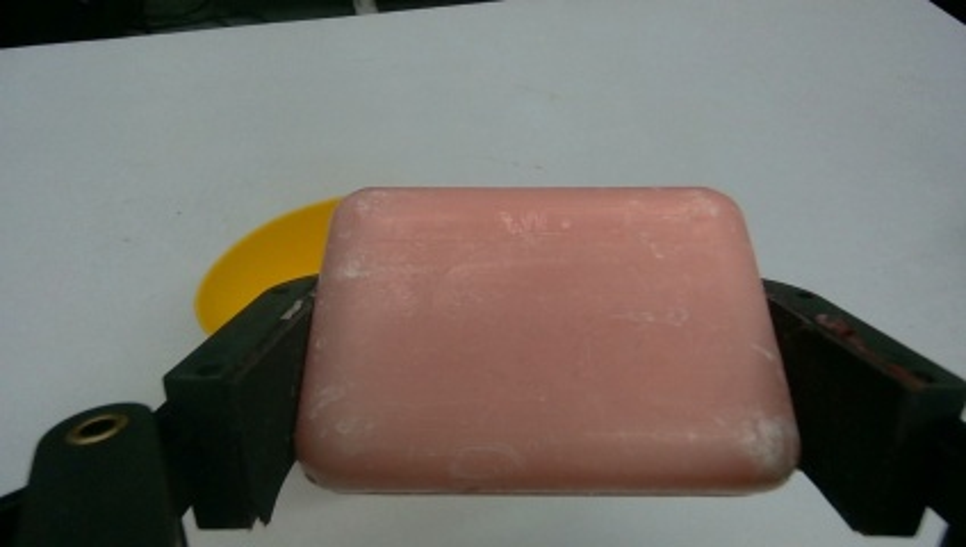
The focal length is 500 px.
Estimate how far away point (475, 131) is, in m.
0.309
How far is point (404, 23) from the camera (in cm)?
36.6
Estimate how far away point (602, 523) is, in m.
0.191
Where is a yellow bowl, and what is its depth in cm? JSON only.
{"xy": [276, 256], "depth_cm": 19.2}
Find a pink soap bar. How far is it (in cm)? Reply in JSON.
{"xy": [545, 358], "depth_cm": 6.5}
